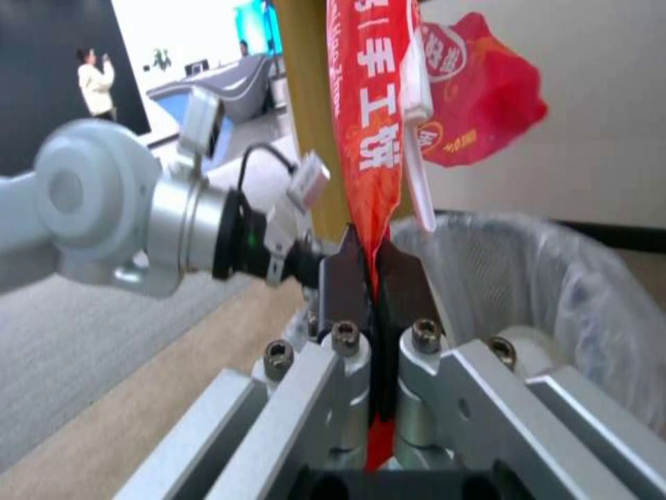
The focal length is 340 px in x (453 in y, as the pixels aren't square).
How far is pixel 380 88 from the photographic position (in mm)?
125

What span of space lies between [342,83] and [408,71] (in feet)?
0.084

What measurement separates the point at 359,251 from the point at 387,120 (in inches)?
1.51

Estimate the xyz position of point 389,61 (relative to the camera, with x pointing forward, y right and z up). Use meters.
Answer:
(0.126, 0.021, 0.053)

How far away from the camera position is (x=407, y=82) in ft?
0.413

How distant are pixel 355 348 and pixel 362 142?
61mm

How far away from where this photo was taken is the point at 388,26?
0.126 m

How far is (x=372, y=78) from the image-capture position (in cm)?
12.6

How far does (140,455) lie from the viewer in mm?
801

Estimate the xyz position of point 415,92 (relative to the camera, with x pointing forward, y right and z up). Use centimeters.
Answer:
(12.6, 3.1, 4.4)

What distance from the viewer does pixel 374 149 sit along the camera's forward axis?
0.415 feet

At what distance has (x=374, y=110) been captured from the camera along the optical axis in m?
0.126

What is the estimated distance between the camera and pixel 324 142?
2.053 ft

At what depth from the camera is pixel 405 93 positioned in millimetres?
126

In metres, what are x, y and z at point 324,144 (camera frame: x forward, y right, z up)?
(0.628, -0.018, 0.148)
